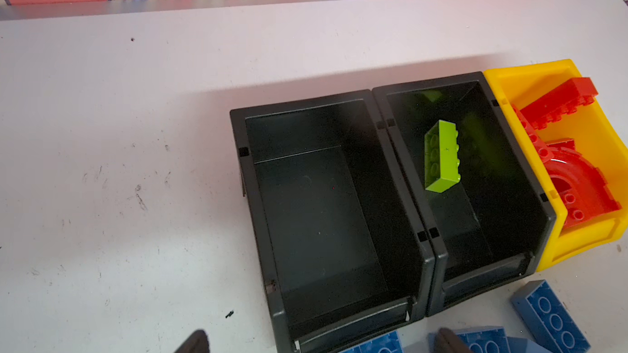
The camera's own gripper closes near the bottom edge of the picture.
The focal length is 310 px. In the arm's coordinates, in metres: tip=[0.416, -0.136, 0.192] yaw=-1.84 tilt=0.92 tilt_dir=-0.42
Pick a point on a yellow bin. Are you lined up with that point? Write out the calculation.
Yellow bin: pixel (591, 233)
Going straight down, the gripper lands at: (284, 339)
Offset right in the picture ≈ 0.302 m
Offset up in the picture ≈ 0.083 m
Picture right, in the arm's axes = (cos(yaw), sin(yaw)) = (cos(-1.84), sin(-1.84)) = (-0.266, -0.964)
Picture up, in the arm's axes = (-sin(yaw), cos(yaw)) = (0.964, -0.266)
Move = offset right × picture right + offset up × picture up = 0.302 × (-0.266, -0.964) + 0.083 × (0.964, -0.266) = (0.000, -0.313) m
Target = tip + move = (0.416, -0.136) + (0.000, -0.313) = (0.416, -0.449) m
Distance to move = √(0.000² + (-0.313)²) = 0.313 m
Lined up (within 0.02 m)? 0.313 ≥ 0.02, so no
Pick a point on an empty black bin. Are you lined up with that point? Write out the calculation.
Empty black bin: pixel (308, 200)
Going straight down, the gripper lands at: (284, 339)
Offset right in the picture ≈ 0.023 m
Offset up in the picture ≈ 0.112 m
Picture right, in the arm's axes = (cos(yaw), sin(yaw)) = (cos(-1.84), sin(-1.84)) = (-0.266, -0.964)
Picture up, in the arm's axes = (-sin(yaw), cos(yaw)) = (0.964, -0.266)
Move = offset right × picture right + offset up × picture up = 0.023 × (-0.266, -0.964) + 0.112 × (0.964, -0.266) = (0.102, -0.052) m
Target = tip + move = (0.416, -0.136) + (0.102, -0.052) = (0.518, -0.188) m
Distance to move = √(0.102² + (-0.052)²) = 0.114 m
Lined up (within 0.02 m)? 0.114 ≥ 0.02, so no
